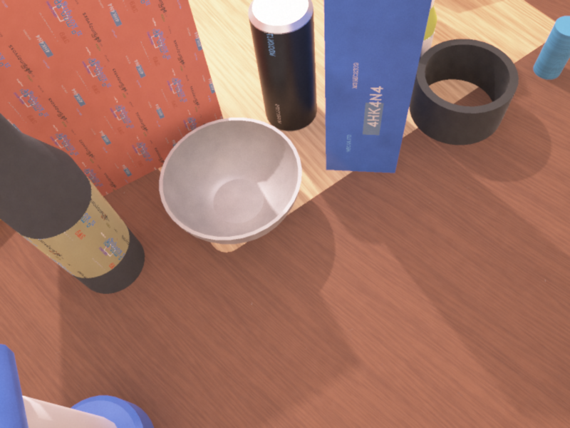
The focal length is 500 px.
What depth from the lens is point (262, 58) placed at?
424 mm

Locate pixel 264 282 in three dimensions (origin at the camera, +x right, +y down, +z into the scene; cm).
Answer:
(-1.8, 6.0, 43.3)

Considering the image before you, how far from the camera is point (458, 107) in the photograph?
0.445 meters

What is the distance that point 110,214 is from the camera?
38.4cm

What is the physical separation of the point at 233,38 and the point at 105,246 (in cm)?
30.8

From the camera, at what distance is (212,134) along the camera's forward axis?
1.525 feet

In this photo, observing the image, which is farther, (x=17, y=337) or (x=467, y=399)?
(x=17, y=337)

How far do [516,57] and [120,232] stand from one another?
43.8 cm

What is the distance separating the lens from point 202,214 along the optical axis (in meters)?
0.461

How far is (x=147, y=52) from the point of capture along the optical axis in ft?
1.263

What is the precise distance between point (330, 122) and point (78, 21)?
202mm

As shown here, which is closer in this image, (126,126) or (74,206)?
(74,206)

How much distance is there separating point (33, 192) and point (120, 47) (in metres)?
0.131

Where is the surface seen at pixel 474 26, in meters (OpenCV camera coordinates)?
(0.211, -0.208, 0.553)

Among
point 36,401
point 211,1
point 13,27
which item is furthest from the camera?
point 211,1

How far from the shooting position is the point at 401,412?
37.6cm

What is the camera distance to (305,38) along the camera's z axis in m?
0.406

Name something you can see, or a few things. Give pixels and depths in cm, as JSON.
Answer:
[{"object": "cylinder", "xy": [554, 51], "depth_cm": 48.1}, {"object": "bowl", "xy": [231, 180], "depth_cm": 48.0}, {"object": "can", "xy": [286, 60], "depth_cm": 41.7}]
